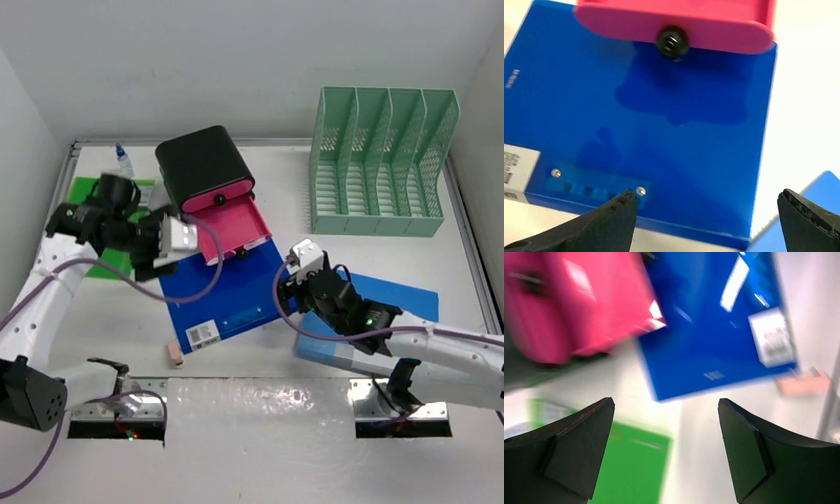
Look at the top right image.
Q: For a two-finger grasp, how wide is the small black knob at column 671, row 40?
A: 2.6cm.
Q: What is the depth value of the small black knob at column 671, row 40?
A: 21.8cm.
